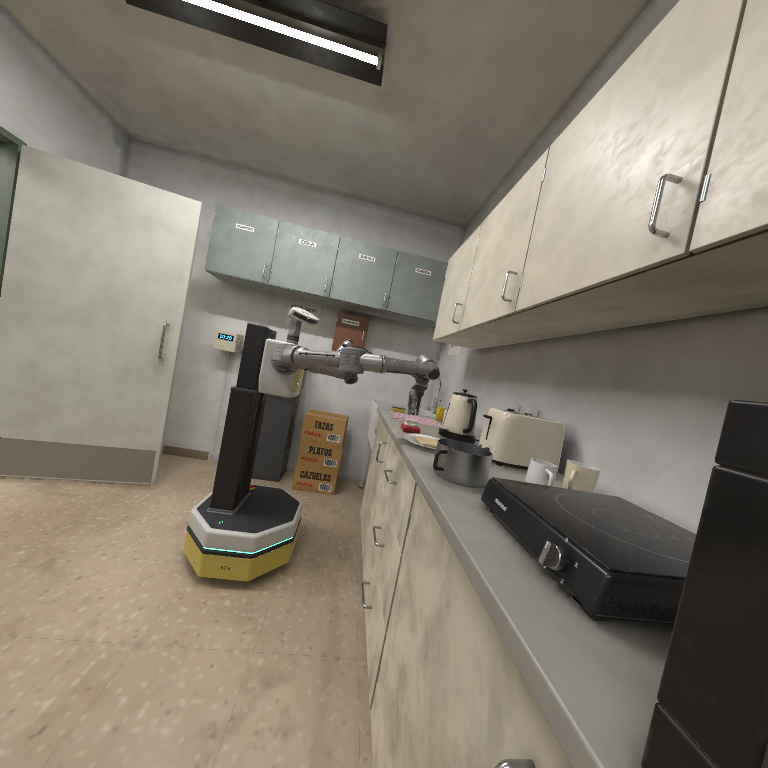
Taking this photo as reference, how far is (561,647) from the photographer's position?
0.282 meters

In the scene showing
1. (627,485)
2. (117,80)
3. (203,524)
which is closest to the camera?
(627,485)

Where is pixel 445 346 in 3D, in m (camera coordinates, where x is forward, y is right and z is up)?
(2.678, 0.600, 0.366)

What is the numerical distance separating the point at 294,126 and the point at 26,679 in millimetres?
2950

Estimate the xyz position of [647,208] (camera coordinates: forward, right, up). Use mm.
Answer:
(551, 529, 352)

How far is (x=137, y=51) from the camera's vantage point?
161.2 cm

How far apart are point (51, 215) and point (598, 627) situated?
3015 millimetres

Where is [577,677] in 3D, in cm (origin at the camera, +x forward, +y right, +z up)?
(25.4, 17.9, -27.1)

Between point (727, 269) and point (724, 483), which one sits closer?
point (724, 483)

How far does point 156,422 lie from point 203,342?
86.9 cm

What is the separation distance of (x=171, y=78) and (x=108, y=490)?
2700mm

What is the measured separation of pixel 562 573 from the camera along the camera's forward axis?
372 mm

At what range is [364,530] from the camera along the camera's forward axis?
1615 mm

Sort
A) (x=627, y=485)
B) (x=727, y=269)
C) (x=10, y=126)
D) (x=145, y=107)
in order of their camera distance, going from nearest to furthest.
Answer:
1. (x=727, y=269)
2. (x=627, y=485)
3. (x=10, y=126)
4. (x=145, y=107)

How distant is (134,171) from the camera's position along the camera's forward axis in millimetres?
2385

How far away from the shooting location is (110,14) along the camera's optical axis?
56.87 inches

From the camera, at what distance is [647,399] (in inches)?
31.07

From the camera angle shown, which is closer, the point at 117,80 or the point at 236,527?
the point at 236,527

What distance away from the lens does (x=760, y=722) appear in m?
0.141

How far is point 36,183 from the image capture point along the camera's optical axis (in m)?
1.676

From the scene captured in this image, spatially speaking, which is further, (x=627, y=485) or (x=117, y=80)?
(x=117, y=80)

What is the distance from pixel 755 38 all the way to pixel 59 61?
3375mm

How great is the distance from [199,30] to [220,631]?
9.415 feet
